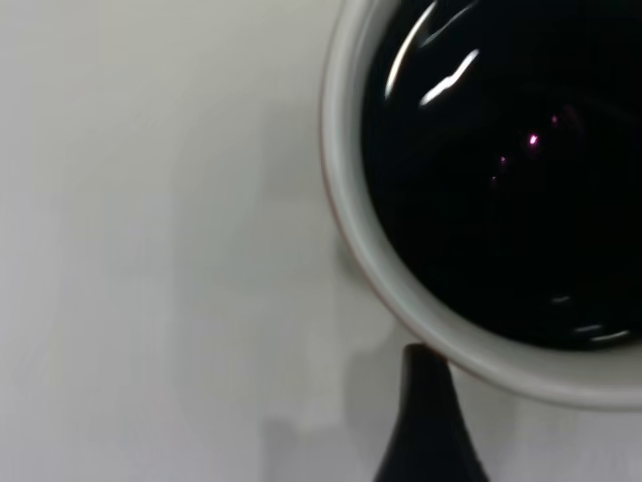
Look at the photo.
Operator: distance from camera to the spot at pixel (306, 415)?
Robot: Approximately 7.5 in.
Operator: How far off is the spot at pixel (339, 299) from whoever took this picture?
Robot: Approximately 7.4 in.
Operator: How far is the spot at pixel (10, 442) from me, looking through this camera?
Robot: Approximately 8.2 in.
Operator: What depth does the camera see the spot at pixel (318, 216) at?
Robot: Approximately 7.4 in.
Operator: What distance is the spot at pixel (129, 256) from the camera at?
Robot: Approximately 7.8 in.
